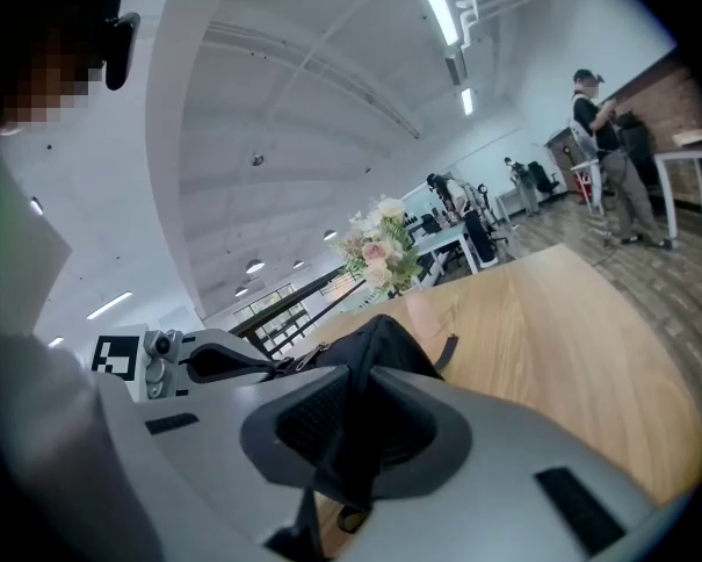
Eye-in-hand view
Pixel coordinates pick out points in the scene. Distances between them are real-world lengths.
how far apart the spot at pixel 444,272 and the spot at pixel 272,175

About 4.13 m.

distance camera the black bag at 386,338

About 0.13 m.

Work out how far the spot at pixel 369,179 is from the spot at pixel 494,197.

About 3.92 m.

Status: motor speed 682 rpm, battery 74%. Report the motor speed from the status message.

The motor speed is 682 rpm.

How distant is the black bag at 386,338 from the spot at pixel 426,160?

About 6.02 m.

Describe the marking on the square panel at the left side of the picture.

It has a blocky black-and-white pattern, like a fiducial marker.

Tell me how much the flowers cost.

I can't tell the price of the flowers from a photo.

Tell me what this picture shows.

A gripper holds a black fabric item at a wooden table with flowers nearby, in a large white-ceilinged room where several people are standing in the background.

